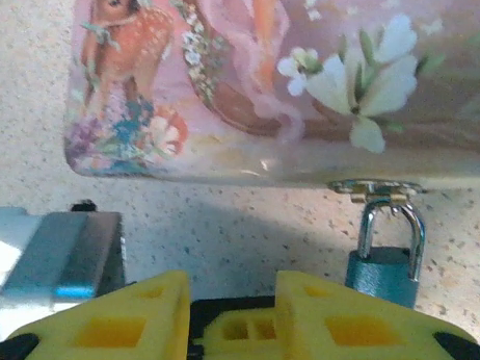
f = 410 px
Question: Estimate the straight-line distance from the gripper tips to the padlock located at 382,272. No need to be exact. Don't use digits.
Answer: fifty-nine millimetres

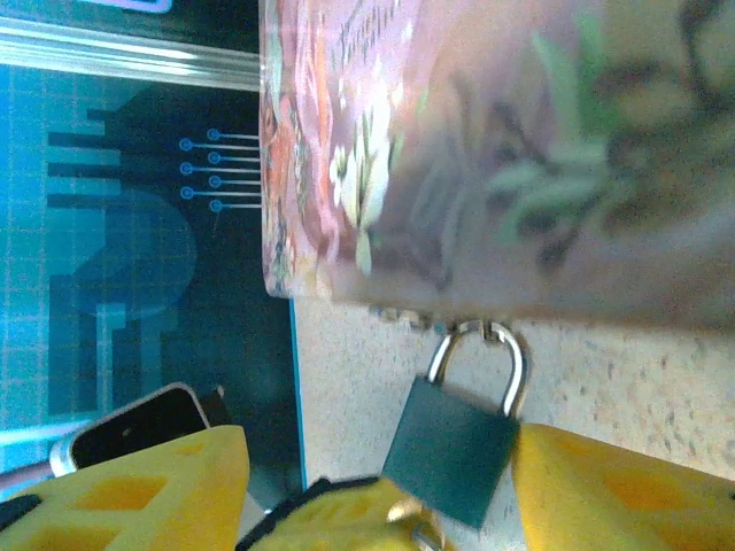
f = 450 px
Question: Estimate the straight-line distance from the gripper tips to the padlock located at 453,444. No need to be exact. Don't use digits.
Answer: sixteen millimetres

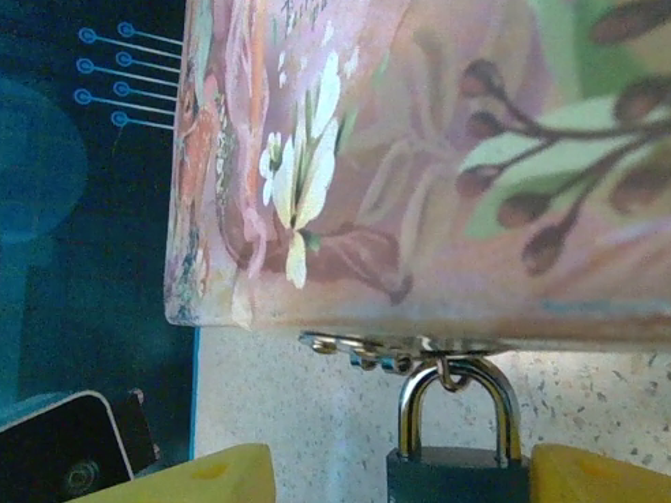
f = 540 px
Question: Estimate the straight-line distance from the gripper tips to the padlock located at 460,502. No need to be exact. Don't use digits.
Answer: twelve millimetres

